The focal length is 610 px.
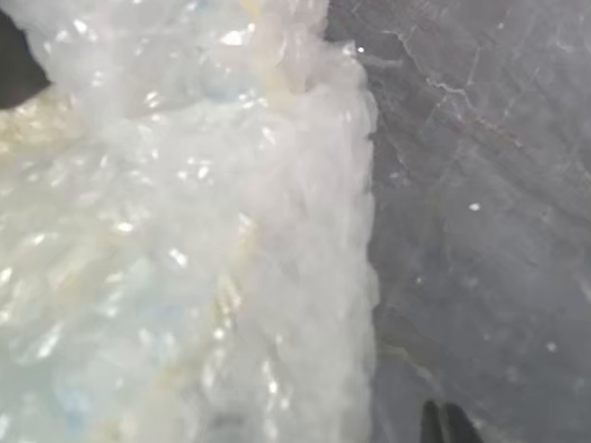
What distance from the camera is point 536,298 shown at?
0.193 meters

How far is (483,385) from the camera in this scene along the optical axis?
0.616 feet

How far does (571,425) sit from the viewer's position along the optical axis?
0.640ft

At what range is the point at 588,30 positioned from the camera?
200 mm

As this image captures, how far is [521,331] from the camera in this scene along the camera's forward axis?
191mm

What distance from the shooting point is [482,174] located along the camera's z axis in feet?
0.621

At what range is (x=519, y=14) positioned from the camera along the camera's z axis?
7.62 inches

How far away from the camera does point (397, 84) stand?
0.599ft
